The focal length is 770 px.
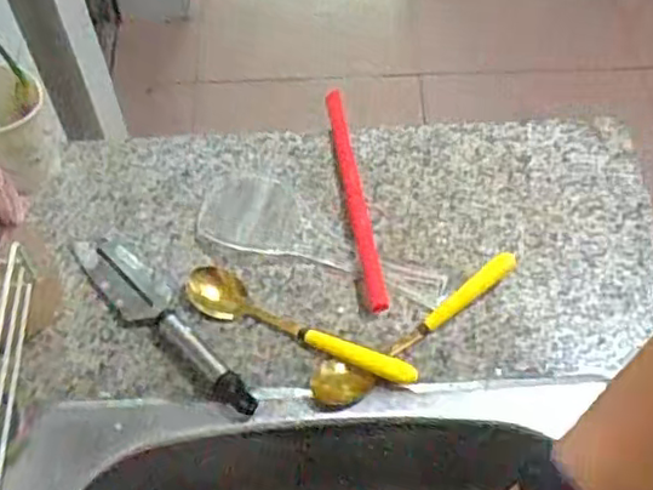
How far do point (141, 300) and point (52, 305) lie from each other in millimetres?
64

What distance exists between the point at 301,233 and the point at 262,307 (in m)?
0.07

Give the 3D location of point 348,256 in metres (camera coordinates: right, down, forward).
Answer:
(0.016, 0.009, 0.580)

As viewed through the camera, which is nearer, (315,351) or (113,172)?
(315,351)

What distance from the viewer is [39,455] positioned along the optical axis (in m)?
0.50

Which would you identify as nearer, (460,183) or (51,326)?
(51,326)

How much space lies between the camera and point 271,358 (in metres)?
0.54

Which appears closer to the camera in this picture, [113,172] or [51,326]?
[51,326]

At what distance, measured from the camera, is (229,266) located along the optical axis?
22.81 inches

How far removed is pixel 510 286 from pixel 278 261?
17.2cm

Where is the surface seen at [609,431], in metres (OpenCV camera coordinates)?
(0.127, 0.083, 0.347)

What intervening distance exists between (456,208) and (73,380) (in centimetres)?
31.1

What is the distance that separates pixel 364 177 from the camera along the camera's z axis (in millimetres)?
617

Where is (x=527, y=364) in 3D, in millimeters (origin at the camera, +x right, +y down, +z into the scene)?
(140, 83, 538)

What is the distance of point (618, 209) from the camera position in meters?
0.60

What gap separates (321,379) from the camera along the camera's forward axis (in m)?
0.51

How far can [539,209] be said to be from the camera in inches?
23.76

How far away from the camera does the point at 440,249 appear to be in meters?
0.58

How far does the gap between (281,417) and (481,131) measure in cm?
29.0

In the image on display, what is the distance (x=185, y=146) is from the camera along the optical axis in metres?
0.63

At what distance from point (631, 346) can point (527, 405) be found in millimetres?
88
